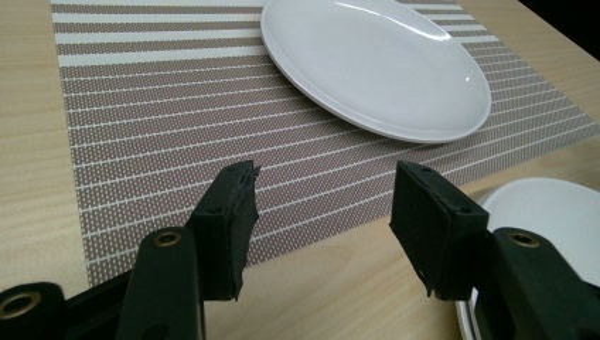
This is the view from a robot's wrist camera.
Which one's further back, the surface at (365, 267) or the surface at (566, 95)?
surface at (566, 95)
Camera-to-surface at (358, 68) range? (Unit: cm)
25.8
Using depth, how far is the surface at (272, 71) from the surface at (119, 169)? (Unit: cm)
12.7
Depth of the surface at (272, 71) from the viewer? (Unit: cm)
23.0
